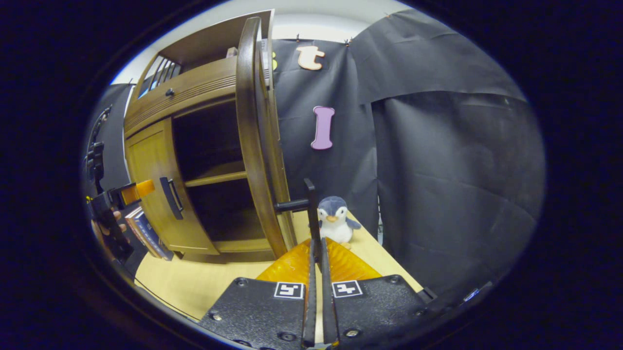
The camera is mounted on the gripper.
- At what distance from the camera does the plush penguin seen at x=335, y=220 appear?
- 9.2 inches
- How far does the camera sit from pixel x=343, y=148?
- 24.1 inches
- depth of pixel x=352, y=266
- 3.3 inches
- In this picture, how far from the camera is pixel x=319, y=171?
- 24.0 inches
